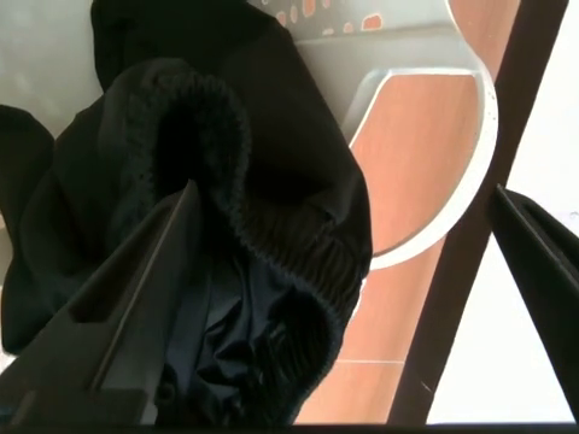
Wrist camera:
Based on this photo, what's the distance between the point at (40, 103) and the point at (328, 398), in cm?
Just about 69.4 cm.
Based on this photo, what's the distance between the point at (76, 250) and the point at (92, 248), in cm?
Just about 0.8 cm.
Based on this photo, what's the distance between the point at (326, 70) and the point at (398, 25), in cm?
Just about 8.0 cm.
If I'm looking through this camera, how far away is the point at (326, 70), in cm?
It's about 34.8 cm away.
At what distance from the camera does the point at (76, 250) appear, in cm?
20.6 cm or so.
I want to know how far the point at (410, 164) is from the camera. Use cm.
Around 67.8 cm.
